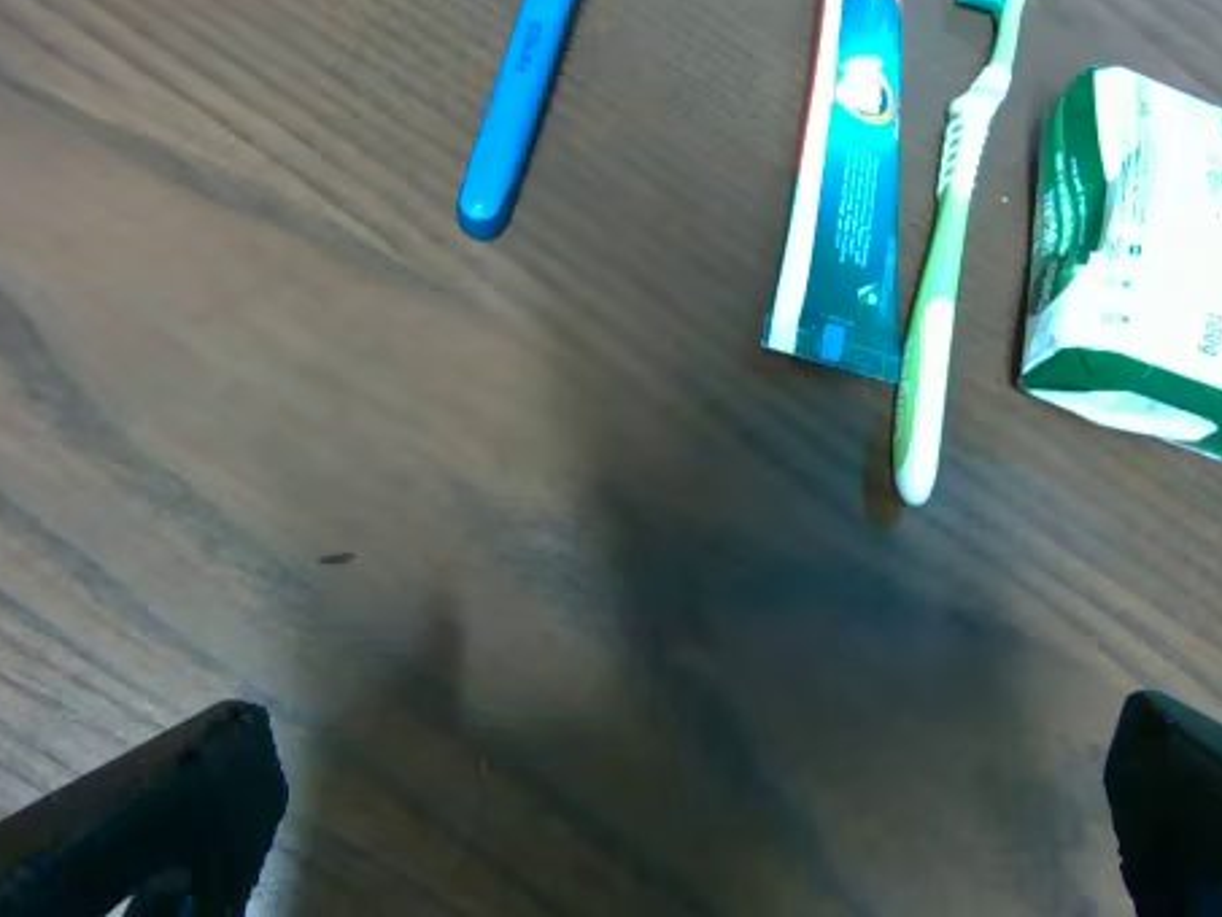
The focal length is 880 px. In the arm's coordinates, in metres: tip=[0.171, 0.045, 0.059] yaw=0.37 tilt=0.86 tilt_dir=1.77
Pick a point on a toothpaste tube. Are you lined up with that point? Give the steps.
Toothpaste tube: at (837, 300)
Spot straight below the gripper: (585, 762)
Error right in the picture ≈ 0.050 m
Error up in the picture ≈ 0.100 m
Picture right, in the arm's axes = (cos(yaw), sin(yaw)) = (cos(0.37), sin(0.37)) = (0.932, 0.362)
Picture up, in the arm's axes = (-sin(yaw), cos(yaw)) = (-0.362, 0.932)
Move = error right × picture right + error up × picture up = 0.050 × (0.932, 0.362) + 0.100 × (-0.362, 0.932) = (0.010, 0.111) m
Goal = tip + move = (0.171, 0.045) + (0.010, 0.111) = (0.181, 0.156) m
Distance to move = √(0.010² + 0.111²) = 0.111 m
Lined up (within 0.02 m)? 0.111 ≥ 0.02, so no
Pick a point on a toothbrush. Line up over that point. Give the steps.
Toothbrush: at (921, 403)
Spot straight below the gripper: (585, 762)
Error right in the picture ≈ 0.069 m
Error up in the picture ≈ 0.075 m
Picture right, in the arm's axes = (cos(yaw), sin(yaw)) = (cos(0.37), sin(0.37)) = (0.932, 0.362)
Picture up, in the arm's axes = (-sin(yaw), cos(yaw)) = (-0.362, 0.932)
Move = error right × picture right + error up × picture up = 0.069 × (0.932, 0.362) + 0.075 × (-0.362, 0.932) = (0.037, 0.095) m
Goal = tip + move = (0.171, 0.045) + (0.037, 0.095) = (0.208, 0.140) m
Distance to move = √(0.037² + 0.095²) = 0.102 m
Lined up already (within 0.02 m)? 0.102 ≥ 0.02, so no
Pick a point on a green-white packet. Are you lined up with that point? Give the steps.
Green-white packet: at (1155, 354)
Spot straight below the gripper: (585, 762)
Error right in the picture ≈ 0.112 m
Error up in the picture ≈ 0.082 m
Picture right, in the arm's axes = (cos(yaw), sin(yaw)) = (cos(0.37), sin(0.37)) = (0.932, 0.362)
Picture up, in the arm's axes = (-sin(yaw), cos(yaw)) = (-0.362, 0.932)
Move = error right × picture right + error up × picture up = 0.112 × (0.932, 0.362) + 0.082 × (-0.362, 0.932) = (0.075, 0.117) m
Goal = tip + move = (0.171, 0.045) + (0.075, 0.117) = (0.246, 0.162) m
Distance to move = √(0.075² + 0.117²) = 0.139 m
Lined up (within 0.02 m)? 0.139 ≥ 0.02, so no
